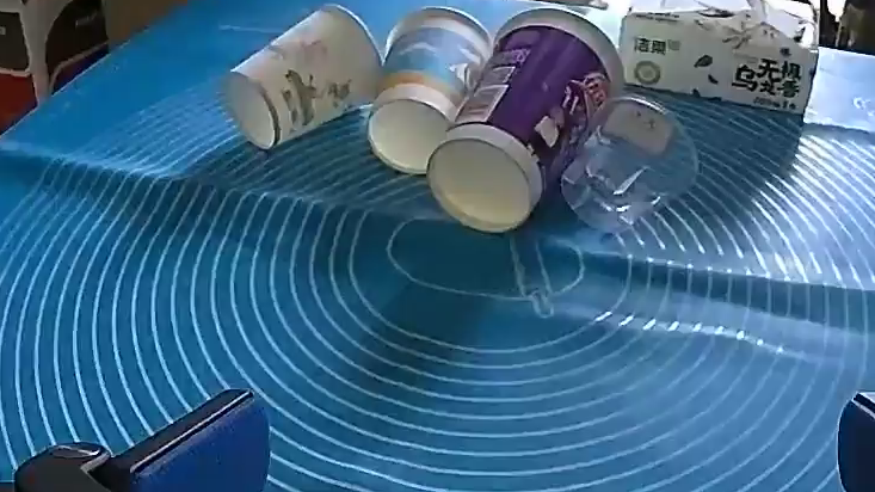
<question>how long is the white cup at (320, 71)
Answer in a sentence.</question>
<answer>Measured along its longest side, the white cup at (320, 71) is about 9.0 cm.</answer>
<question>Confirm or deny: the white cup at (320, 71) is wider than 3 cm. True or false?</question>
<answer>true</answer>
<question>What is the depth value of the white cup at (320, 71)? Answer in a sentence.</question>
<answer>Measured from the camera, the white cup at (320, 71) is 48.1 cm away.</answer>
